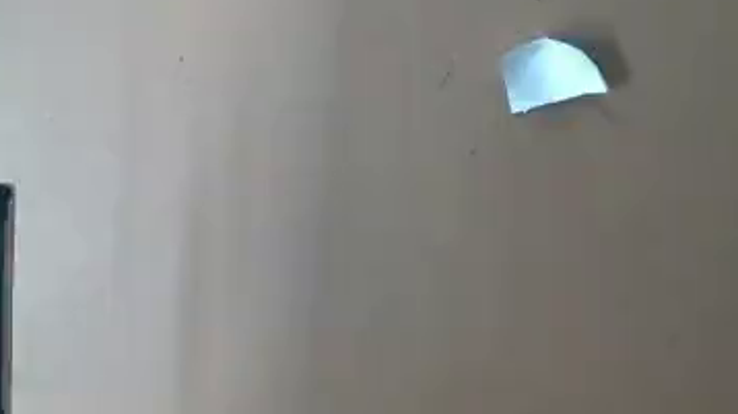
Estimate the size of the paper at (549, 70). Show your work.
Real size ≈ 6.1 cm
Endpoints: (505, 81), (592, 61)
Size in pixels = √((592 - 505)² + (81 - 61)²) = 89 px
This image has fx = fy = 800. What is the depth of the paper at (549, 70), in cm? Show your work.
Distance from the camera = focal length × real size / size in pixels = 800 × 6.1 / 89 = 54.8 cm
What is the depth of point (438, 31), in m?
0.57
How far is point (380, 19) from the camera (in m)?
0.57
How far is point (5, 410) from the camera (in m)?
0.64
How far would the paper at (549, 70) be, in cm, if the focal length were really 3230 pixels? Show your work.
Distance from the camera = focal length × real size / size in pixels = 3230 × 6.1 / 89 = 221.4 cm
